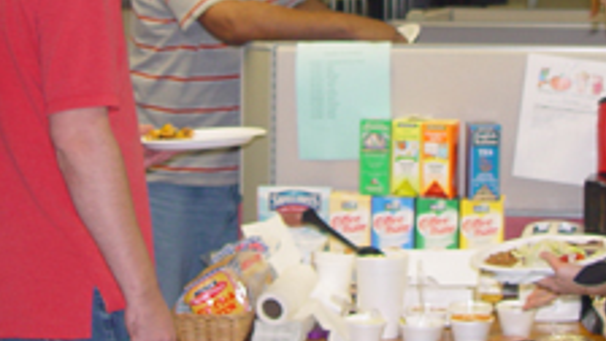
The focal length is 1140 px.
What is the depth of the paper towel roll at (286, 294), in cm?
199.4
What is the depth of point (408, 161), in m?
2.31
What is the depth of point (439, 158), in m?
2.30
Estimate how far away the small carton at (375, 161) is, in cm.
233.2
